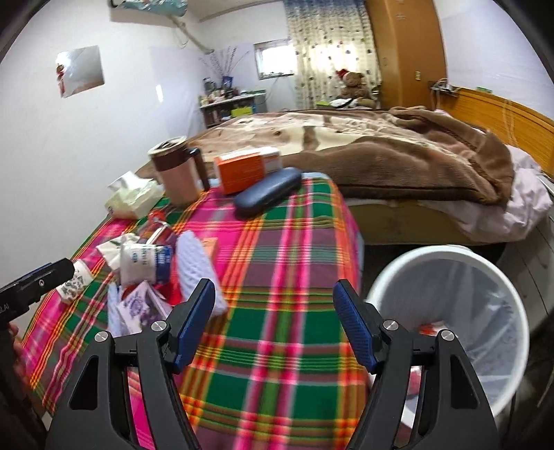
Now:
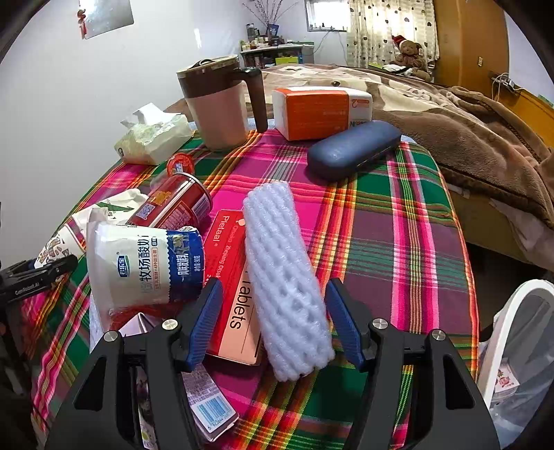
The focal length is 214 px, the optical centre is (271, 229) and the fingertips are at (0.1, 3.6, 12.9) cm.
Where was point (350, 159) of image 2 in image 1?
[258, 201]
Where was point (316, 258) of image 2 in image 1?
[231, 258]
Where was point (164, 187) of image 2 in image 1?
[148, 230]
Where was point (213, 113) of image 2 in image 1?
[174, 181]
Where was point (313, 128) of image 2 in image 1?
[240, 183]
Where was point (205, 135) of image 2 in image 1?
[170, 196]
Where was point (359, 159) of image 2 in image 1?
[266, 199]
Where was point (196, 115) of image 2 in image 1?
[163, 182]
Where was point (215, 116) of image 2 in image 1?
[176, 183]
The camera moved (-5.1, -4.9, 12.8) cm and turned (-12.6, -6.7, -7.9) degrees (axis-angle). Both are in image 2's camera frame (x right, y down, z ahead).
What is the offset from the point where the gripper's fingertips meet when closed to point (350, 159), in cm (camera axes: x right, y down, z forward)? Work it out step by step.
Match in image 1: (258, 201)
Lens distortion: too large to triangulate
Depth by eye ≈ 20.3 cm
Right of the camera ≈ 8.1 cm
Down from the camera ≈ -7.3 cm
From the fingertips = (right, down, depth) − fingertips = (8.1, -7.3, 20.3) − (0.1, 3.6, 12.9) = (8.0, -10.9, 7.4) cm
Between the fingers? no
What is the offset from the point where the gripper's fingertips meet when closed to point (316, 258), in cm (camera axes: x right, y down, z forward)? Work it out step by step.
Match in image 1: (231, 258)
Lens distortion: small
With the camera's turn undone = (231, 258) rotated by (12.6, 6.7, 7.9) degrees = (256, 207)
Disparity in x = 256 − 316 = -60 px
Pixels from centre = 256 − 271 = -15 px
Depth = (focal length × move right − pixels from centre × move ahead) ÷ disparity = (214 × (-5.1) − (-15) × 12.8) ÷ (-60) = (-1091.4 − (-192)) ÷ (-60) = -899.4 ÷ (-60) = 15.0 cm
Right of the camera = (x − centre x) × depth ÷ focal length = (316 − 271) × 15.0 ÷ 214 = 3.2 cm
Down from the camera = (y − centre y) × depth ÷ focal length = (258 − 229) × 15.0 ÷ 214 = 2.0 cm
From the fingertips = (right, down, depth) − fingertips = (3.2, 2.0, 15.0) − (0.1, 3.6, 12.9) = (3.1, -1.6, 2.1) cm
Between the fingers? no
